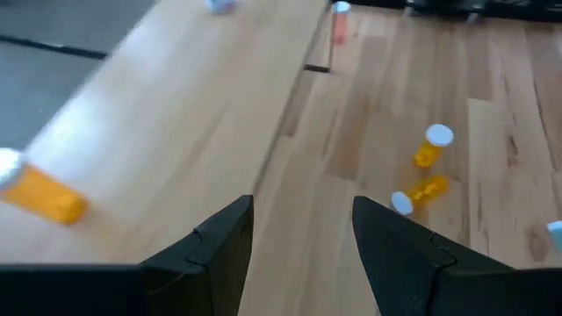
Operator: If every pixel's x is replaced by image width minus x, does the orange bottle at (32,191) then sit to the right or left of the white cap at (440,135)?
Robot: right
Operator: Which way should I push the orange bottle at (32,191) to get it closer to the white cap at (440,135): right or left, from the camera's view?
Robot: right
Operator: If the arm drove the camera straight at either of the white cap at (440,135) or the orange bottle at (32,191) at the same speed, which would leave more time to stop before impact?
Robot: the white cap
